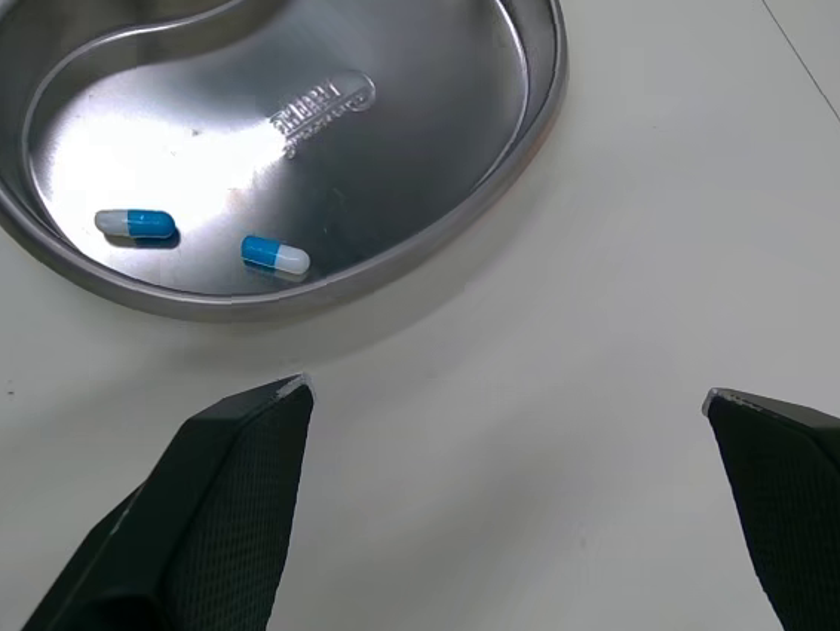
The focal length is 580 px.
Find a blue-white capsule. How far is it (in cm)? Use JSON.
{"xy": [123, 223], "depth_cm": 15.8}
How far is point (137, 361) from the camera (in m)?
0.15
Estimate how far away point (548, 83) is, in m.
0.19
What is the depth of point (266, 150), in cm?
17.9
